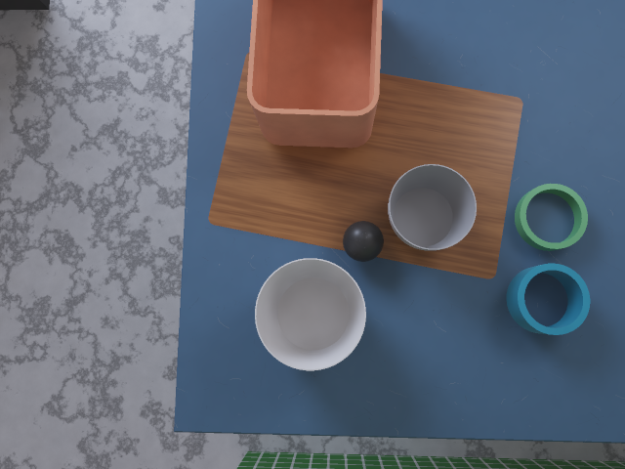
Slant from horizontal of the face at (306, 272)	77 deg
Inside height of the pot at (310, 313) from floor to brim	9.6 centimetres
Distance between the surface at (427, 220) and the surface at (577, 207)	20.8 centimetres
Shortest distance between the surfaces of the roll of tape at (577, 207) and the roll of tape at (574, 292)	2.3 centimetres
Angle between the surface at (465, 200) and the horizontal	82 deg
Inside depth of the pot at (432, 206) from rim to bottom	7.8 centimetres
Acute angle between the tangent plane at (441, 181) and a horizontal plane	80 deg
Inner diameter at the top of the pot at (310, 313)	13.5 centimetres
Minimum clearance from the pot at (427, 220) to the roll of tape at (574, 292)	9.9 centimetres
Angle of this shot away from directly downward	9 deg
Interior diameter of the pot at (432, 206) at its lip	11.0 centimetres
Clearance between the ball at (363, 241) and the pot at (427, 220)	1.6 centimetres
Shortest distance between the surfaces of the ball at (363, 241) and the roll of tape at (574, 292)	18.6 centimetres
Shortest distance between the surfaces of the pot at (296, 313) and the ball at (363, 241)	3.3 centimetres
